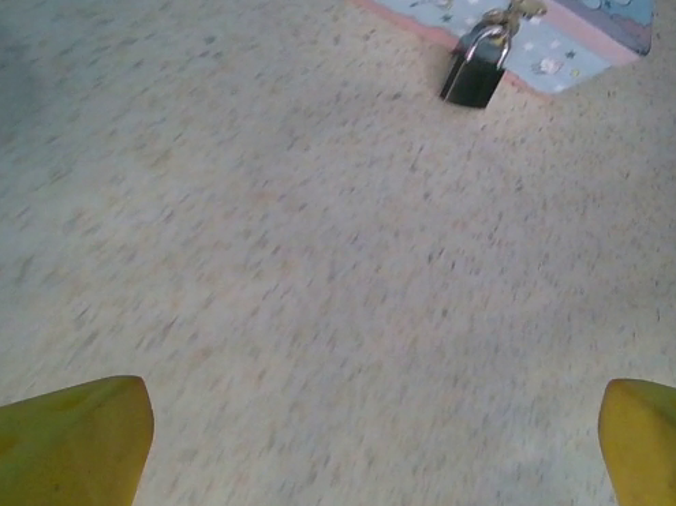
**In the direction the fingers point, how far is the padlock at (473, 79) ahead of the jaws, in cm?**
25.1 cm

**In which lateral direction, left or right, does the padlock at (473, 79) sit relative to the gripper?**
right

